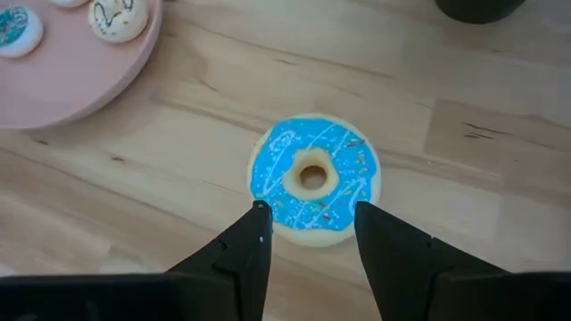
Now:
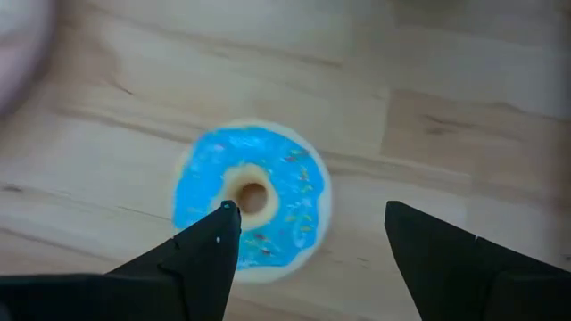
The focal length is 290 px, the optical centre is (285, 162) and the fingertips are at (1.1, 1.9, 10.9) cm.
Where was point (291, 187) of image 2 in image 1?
[349, 168]
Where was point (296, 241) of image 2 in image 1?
[352, 210]
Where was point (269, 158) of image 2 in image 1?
[333, 143]
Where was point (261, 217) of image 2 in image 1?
[322, 190]
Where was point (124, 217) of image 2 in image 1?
[205, 188]
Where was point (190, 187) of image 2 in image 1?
[267, 163]
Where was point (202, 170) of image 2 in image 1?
[278, 149]
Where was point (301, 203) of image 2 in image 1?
[357, 181]
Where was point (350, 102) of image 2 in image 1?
[399, 108]
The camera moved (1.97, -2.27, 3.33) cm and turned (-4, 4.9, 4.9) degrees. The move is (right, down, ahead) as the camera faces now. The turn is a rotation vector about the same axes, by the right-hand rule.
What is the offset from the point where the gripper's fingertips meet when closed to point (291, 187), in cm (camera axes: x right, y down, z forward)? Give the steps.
In image 1: (349, 168)
Lens distortion: small
Without the rotation = (349, 168) rotated by (4, -4.9, -4.9) degrees = (323, 143)
Disparity in y = 143 - 187 = -44 px
Pixels from centre = 143 - 162 = -19 px
Depth = (focal length * move down - pixels from centre * move ahead) / disparity = (290 * (-2.27) - (-19) * 3.33) / (-44) = (-658.3 - (-63.27)) / (-44) = -595.03 / (-44) = 13.5 cm
Right of the camera = (x - centre x) * depth / focal length = (291 - 285) * 13.5 / 290 = 0.3 cm
Down from the camera = (y - centre y) * depth / focal length = (187 - 162) * 13.5 / 290 = 1.2 cm
Offset = (right, down, depth) - fingertips = (0.3, 1.2, 13.5) - (1.1, 1.9, 10.9) = (-0.8, -0.7, 2.6) cm
Between the fingers? no
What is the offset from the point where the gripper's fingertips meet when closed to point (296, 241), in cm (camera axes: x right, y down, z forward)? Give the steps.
In image 1: (352, 210)
Lens distortion: small
Without the rotation = (352, 210) rotated by (4, -4.9, -4.9) degrees = (329, 184)
Disparity in y = 184 - 241 = -57 px
Pixels from centre = 184 - 162 = 22 px
Depth = (focal length * move down - pixels from centre * move ahead) / disparity = (290 * (-2.27) - 22 * 3.33) / (-57) = (-658.3 - 73.26) / (-57) = -731.56 / (-57) = 12.8 cm
Right of the camera = (x - centre x) * depth / focal length = (296 - 285) * 12.8 / 290 = 0.5 cm
Down from the camera = (y - centre y) * depth / focal length = (241 - 162) * 12.8 / 290 = 3.5 cm
Offset = (right, down, depth) - fingertips = (0.5, 3.5, 12.8) - (1.1, 1.9, 10.9) = (-0.6, 1.6, 1.9) cm
Between the fingers? no
